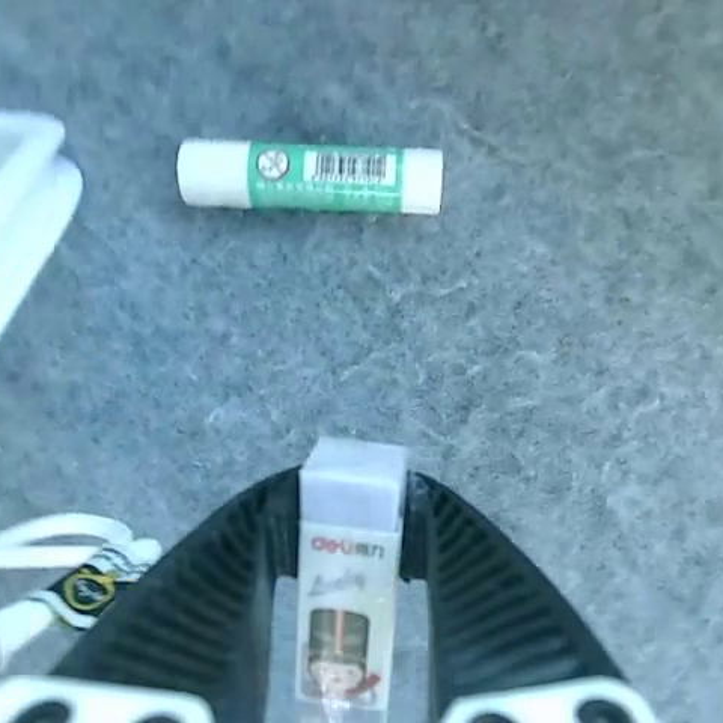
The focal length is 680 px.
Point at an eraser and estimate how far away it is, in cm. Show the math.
Position in the image: (350, 579)
Edges: (299, 580), (397, 582)
Apparent span = √((397 - 299)² + (582 - 580)²) = 98 px
Real span ≈ 1.7 cm
Distance from the camera = focal length × real span / apparent span = 680 × 1.7 / 98 = 11.8 cm
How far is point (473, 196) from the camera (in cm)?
22.6
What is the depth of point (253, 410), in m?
0.235
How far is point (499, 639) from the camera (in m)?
0.087
